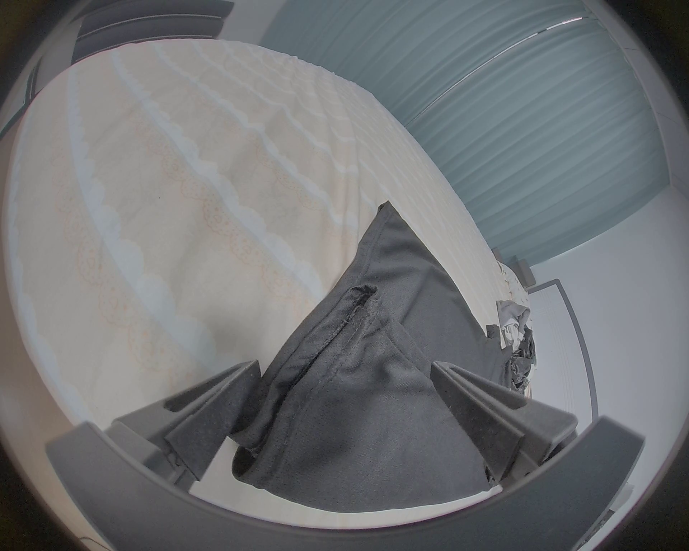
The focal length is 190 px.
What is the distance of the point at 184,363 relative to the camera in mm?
66

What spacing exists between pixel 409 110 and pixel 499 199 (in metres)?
1.023

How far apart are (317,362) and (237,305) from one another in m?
0.057

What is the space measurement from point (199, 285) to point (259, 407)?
0.235 feet

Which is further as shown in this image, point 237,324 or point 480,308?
point 480,308

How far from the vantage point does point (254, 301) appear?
4.01 inches

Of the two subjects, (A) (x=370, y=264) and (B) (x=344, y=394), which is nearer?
(B) (x=344, y=394)

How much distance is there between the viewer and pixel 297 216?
0.146 m

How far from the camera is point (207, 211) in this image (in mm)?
99

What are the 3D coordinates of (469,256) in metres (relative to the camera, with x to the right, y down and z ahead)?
(0.395, -0.060, 0.506)

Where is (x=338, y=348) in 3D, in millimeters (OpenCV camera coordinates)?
(-2, 47, 117)

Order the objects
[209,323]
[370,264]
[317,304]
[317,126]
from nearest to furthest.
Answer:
[209,323]
[317,304]
[370,264]
[317,126]

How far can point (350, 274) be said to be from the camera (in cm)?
15.2

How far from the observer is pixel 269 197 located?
13.5cm

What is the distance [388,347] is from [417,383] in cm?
4.5

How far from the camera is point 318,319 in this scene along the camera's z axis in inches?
4.79

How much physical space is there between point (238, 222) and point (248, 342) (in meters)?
0.076

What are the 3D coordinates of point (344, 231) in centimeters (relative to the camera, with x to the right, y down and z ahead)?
(0.2, -4.2, 17.3)

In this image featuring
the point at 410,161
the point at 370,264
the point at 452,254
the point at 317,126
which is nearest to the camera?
the point at 370,264

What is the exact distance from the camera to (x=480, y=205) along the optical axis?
130.3cm

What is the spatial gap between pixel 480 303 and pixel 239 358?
1.742 ft

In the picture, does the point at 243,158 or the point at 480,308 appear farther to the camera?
the point at 480,308

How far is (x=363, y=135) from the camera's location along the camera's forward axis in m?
0.330
